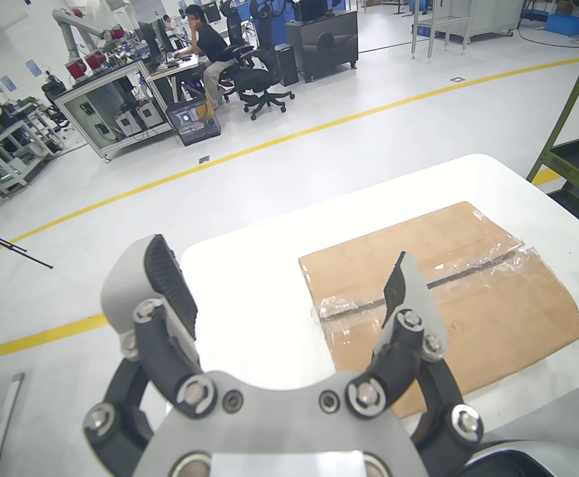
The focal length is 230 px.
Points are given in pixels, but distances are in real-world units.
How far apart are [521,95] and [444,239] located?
2970mm

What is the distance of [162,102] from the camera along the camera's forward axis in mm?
2614

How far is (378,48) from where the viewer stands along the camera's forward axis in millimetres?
3655

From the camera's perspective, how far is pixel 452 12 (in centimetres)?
282.2

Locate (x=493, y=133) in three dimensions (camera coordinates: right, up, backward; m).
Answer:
(1.632, 0.841, -1.753)

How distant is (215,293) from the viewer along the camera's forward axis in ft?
1.873

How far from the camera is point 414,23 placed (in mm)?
2889

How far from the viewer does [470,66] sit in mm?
2650

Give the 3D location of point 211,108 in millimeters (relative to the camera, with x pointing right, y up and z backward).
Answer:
(-909, 1517, -2601)

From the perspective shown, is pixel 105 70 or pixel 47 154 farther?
pixel 47 154

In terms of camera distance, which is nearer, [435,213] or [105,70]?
[435,213]

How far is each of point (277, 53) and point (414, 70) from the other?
183.5 cm

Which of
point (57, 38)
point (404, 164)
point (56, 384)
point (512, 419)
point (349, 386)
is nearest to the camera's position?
point (349, 386)

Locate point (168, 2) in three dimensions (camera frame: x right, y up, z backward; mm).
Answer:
(-2304, 4510, -3954)

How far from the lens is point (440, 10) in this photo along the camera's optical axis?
2.883 metres

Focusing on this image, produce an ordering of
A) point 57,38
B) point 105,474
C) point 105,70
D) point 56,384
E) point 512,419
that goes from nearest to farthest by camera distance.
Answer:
point 512,419 → point 105,474 → point 56,384 → point 105,70 → point 57,38

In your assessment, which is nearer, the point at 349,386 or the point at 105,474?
the point at 349,386

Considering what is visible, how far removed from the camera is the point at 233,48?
2.904 metres

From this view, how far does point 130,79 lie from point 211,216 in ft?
9.306

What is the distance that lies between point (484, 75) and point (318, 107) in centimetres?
190.8

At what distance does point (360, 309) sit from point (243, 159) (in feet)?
7.130

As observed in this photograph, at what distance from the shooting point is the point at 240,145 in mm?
2425

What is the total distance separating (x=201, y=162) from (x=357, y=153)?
1570 mm
